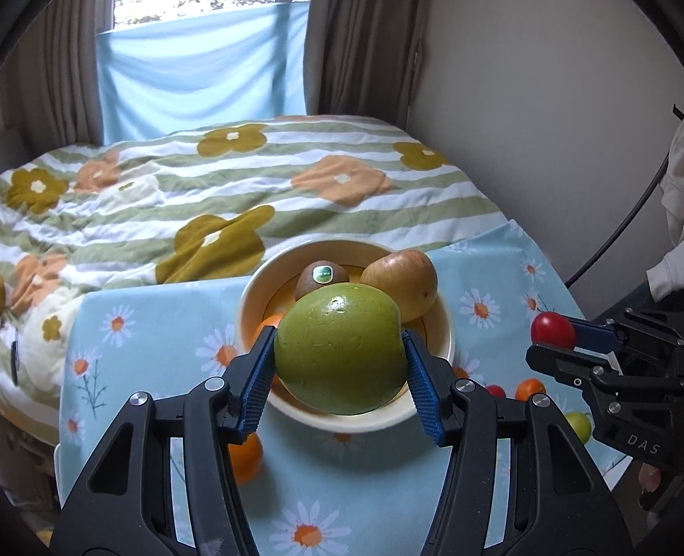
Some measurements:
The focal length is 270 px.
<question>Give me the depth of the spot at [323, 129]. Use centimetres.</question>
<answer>About 94.0 centimetres from the camera.</answer>
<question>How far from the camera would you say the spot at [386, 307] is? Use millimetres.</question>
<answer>It's roughly 101 millimetres from the lens.</answer>
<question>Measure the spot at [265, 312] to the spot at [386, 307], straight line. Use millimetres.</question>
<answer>I'd say 180 millimetres.</answer>
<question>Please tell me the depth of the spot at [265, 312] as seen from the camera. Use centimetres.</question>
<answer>Roughly 25.5 centimetres from the viewpoint.</answer>
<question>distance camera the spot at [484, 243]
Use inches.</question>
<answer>It's about 15.7 inches away.</answer>
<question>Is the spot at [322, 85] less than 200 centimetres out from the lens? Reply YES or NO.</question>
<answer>YES.</answer>
